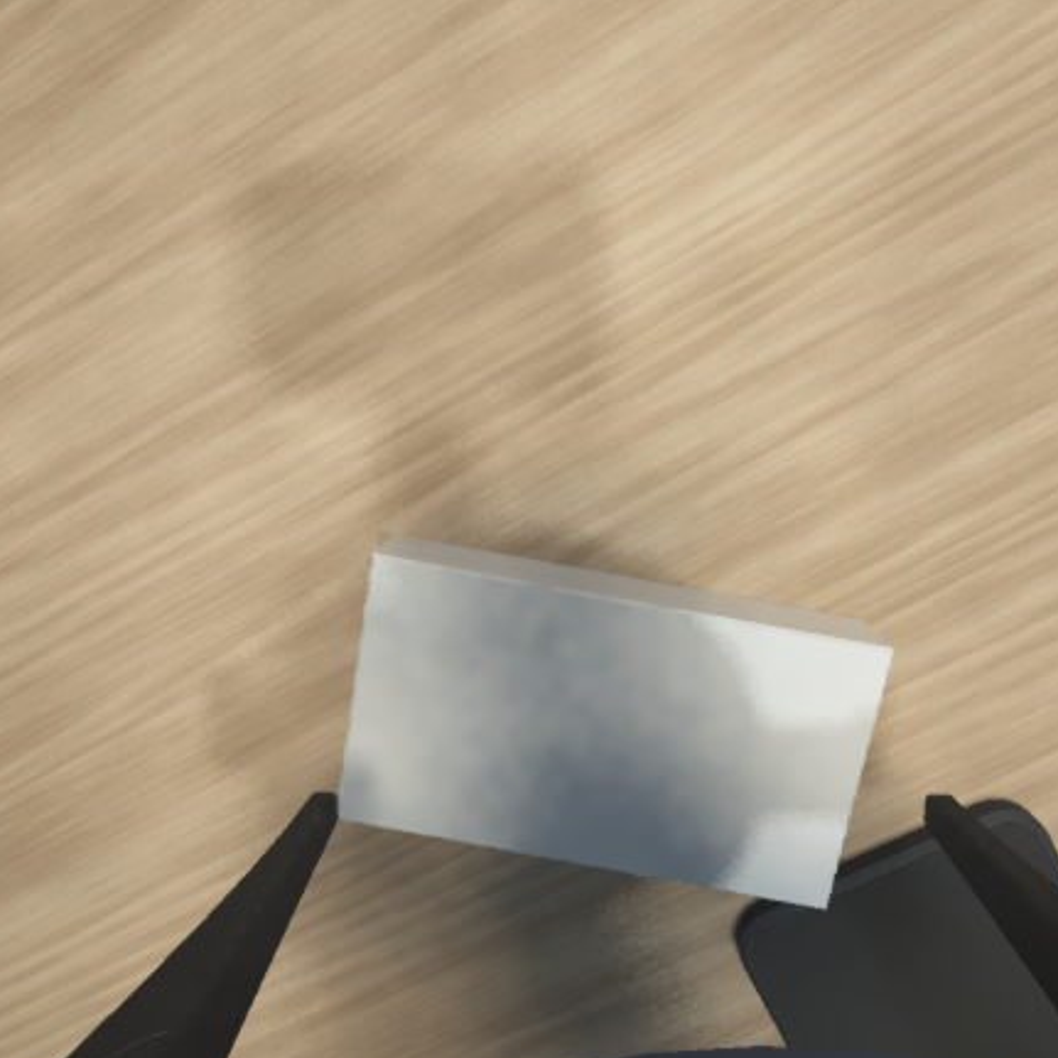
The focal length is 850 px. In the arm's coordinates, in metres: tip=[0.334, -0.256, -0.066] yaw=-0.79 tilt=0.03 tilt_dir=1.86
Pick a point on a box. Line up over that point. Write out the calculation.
Box: at (610, 720)
Spot straight below the gripper: (624, 745)
Gap right in the image ≈ -0.004 m
Gap up in the image ≈ 0.005 m
Image right, in the arm's axes = (cos(yaw), sin(yaw)) = (cos(-0.79), sin(-0.79)) = (0.704, -0.710)
Image up, in the arm's axes = (-sin(yaw), cos(yaw)) = (0.710, 0.704)
Move = gap right × image right + gap up × image up = -0.004 × (0.704, -0.710) + 0.005 × (0.710, 0.704) = (0.001, 0.006) m
Target = tip + move = (0.334, -0.256) + (0.001, 0.006) = (0.335, -0.250) m
Distance to move = √(0.001² + 0.006²) = 0.006 m
Lined up before the move (within 0.02 m)? 0.006 < 0.02, so yes
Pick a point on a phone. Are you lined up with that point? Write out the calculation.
Phone: at (924, 970)
Spot straight below the gripper: (624, 745)
Gap right in the image ≈ 0.065 m
Gap up in the image ≈ -0.056 m
Image right, in the arm's axes = (cos(yaw), sin(yaw)) = (cos(-0.79), sin(-0.79)) = (0.704, -0.710)
Image up, in the arm's axes = (-sin(yaw), cos(yaw)) = (0.710, 0.704)
Move = gap right × image right + gap up × image up = 0.065 × (0.704, -0.710) + (-0.056) × (0.710, 0.704) = (0.006, -0.086) m
Target = tip + move = (0.334, -0.256) + (0.006, -0.086) = (0.340, -0.342) m
Distance to move = √(0.006² + (-0.086)²) = 0.086 m
Lined up (within 0.02 m)? 0.086 ≥ 0.02, so no
